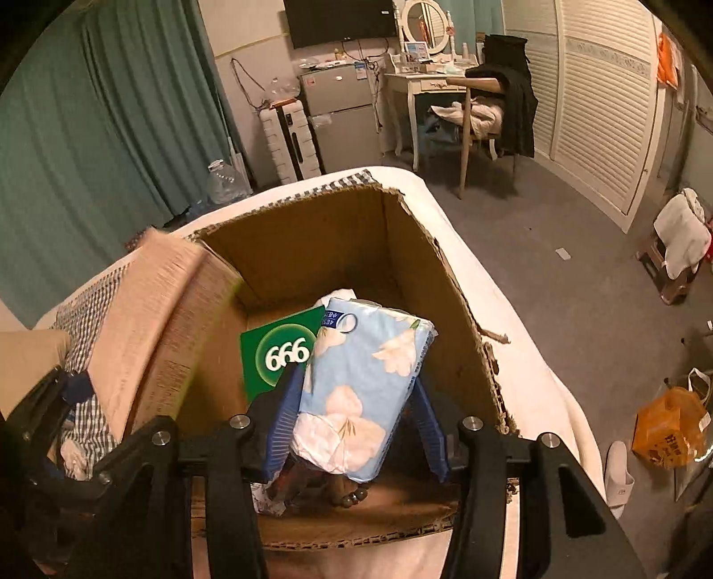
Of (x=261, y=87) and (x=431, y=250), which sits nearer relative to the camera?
(x=431, y=250)

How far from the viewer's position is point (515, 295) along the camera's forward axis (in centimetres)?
102.1

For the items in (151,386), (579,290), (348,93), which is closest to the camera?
(151,386)

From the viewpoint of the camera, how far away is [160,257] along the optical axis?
108 millimetres

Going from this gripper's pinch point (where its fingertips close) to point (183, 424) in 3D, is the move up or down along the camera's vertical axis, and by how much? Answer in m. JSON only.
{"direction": "down", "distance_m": 0.063}

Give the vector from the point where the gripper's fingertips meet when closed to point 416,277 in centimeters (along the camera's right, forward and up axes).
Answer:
(5.2, 10.7, 5.5)

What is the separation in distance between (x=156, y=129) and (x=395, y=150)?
1.941 meters

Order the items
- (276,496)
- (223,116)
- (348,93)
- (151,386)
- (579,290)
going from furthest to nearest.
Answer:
(223,116)
(348,93)
(579,290)
(276,496)
(151,386)

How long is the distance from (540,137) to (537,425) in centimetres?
232.0

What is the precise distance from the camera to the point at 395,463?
21.3 centimetres

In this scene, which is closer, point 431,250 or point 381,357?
point 381,357

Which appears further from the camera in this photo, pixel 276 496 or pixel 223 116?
pixel 223 116

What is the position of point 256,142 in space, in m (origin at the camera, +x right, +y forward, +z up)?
(-0.749, 1.719, 1.173)

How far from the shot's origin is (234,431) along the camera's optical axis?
68 mm

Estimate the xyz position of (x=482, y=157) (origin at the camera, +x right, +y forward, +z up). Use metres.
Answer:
(0.998, 1.794, 1.116)

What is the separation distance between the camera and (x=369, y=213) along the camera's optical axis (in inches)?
10.70

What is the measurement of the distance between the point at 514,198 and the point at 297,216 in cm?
163.9

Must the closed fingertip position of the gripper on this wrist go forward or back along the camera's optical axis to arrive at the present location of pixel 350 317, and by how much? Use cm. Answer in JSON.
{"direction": "back", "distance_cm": 2.5}

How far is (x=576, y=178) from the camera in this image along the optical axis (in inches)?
54.15

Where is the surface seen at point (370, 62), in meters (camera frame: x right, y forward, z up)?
(0.093, 1.308, 1.557)

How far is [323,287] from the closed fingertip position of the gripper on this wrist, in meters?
0.231

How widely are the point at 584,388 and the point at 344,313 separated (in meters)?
1.096

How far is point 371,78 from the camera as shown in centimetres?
134.0

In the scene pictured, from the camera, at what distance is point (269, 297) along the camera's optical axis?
1.144 ft

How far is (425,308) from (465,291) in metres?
0.140

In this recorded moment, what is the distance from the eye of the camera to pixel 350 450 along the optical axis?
9.2 centimetres

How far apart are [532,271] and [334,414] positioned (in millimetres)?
1288
